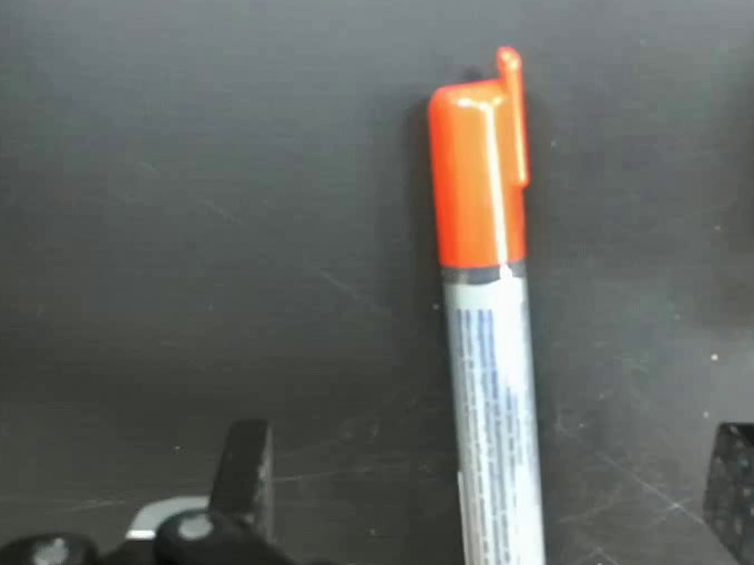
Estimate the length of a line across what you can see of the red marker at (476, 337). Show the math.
Physical size ≈ 1.8 cm
Opposite edges: (447, 340), (530, 334)
Size in pixels = √((530 - 447)² + (340 - 334)²) = 83 px
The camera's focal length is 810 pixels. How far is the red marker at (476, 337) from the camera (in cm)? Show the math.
Distance = focal length · physical size / size in pixels = 810 · 1.8 / 83 = 17.6 cm
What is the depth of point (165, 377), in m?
0.200
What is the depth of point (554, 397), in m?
0.195
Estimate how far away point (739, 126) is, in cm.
17.3
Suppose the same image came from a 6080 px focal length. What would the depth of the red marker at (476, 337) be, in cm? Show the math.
Distance = focal length · physical size / size in pixels = 6080 · 1.8 / 83 = 131.9 cm
